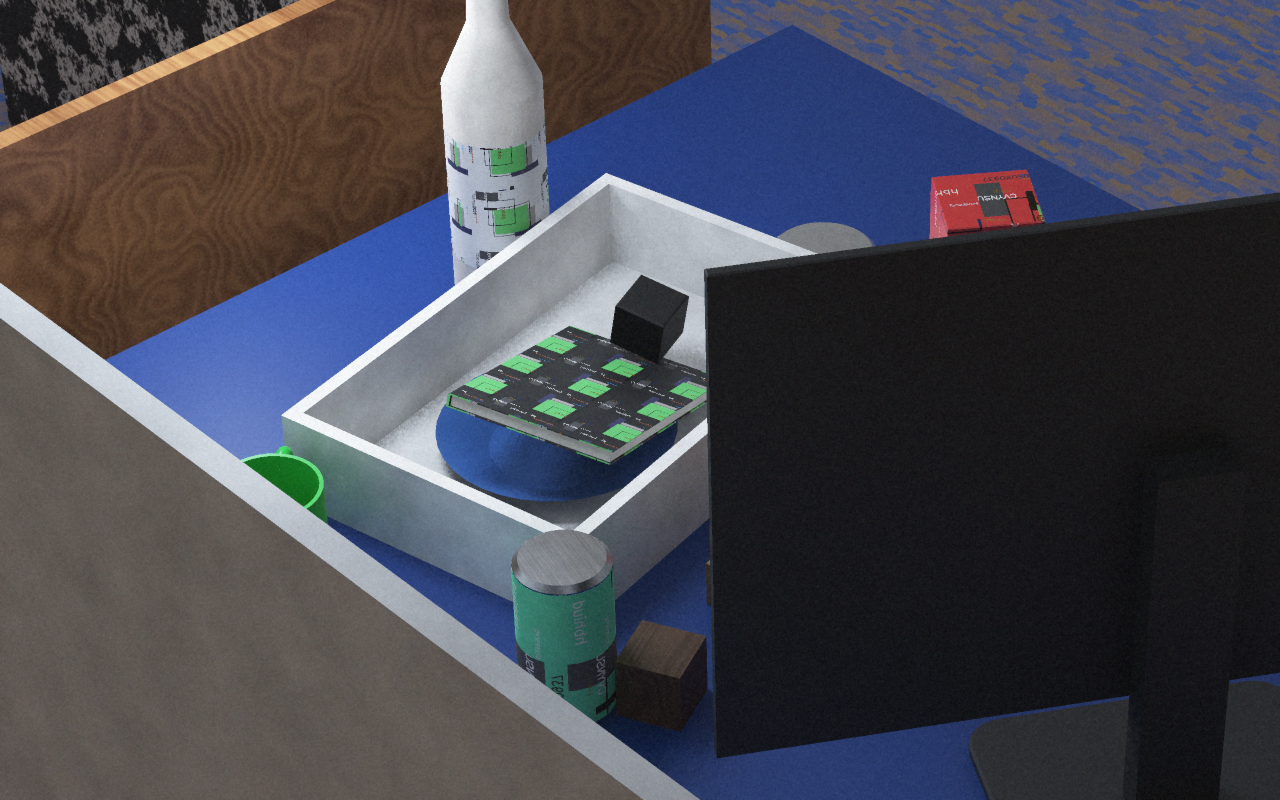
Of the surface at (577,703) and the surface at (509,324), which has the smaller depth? surface at (577,703)
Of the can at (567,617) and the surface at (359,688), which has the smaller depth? surface at (359,688)
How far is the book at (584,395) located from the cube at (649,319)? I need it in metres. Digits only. 0.09
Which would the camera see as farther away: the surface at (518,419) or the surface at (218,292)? surface at (218,292)
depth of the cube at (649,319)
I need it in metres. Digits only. 2.65
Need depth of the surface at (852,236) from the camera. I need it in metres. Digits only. 2.79
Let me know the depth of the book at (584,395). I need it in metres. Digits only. 2.59
